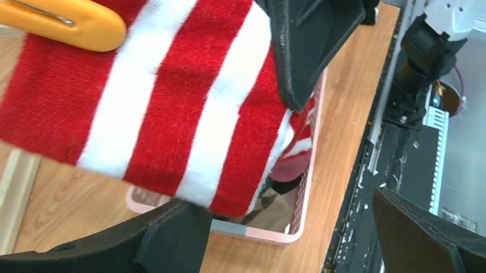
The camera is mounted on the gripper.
Prompt: Please identify whether the clip near <33, 6> or the sock near <160, 113> is farther from the gripper's fingertips.
Response: The clip

Prompt: is the pink slotted basket near <143, 200> farther than 0.7m from the gripper fingertips, measured straight-line?
Response: No

